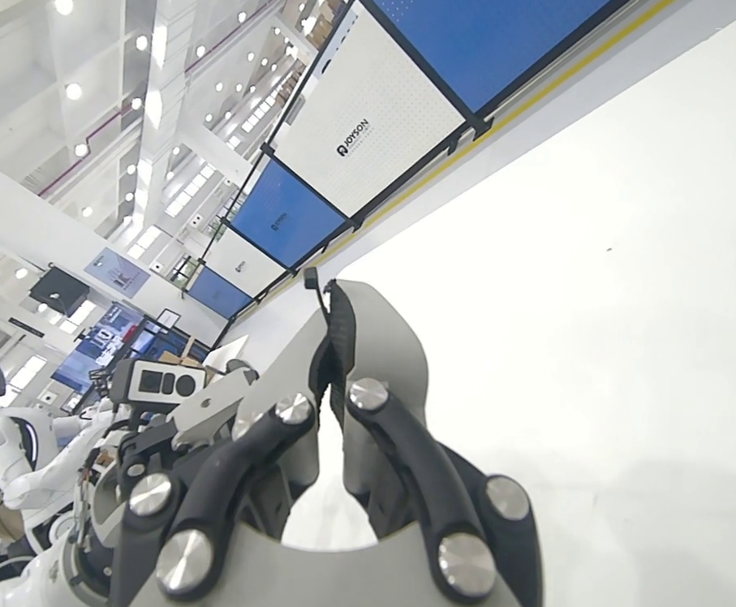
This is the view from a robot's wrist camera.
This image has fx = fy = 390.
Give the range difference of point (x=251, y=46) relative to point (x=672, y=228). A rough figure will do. Approximately 625cm.
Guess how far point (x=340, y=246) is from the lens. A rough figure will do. Close to 343cm.
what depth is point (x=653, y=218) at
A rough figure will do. About 28cm from the camera.
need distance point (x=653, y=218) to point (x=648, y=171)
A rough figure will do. Around 5cm.
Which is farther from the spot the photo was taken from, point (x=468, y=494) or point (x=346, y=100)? Point (x=346, y=100).
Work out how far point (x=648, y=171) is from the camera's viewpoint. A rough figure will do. Somewhere near 30cm.
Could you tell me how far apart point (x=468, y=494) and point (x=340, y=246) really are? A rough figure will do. I'd say 342cm.
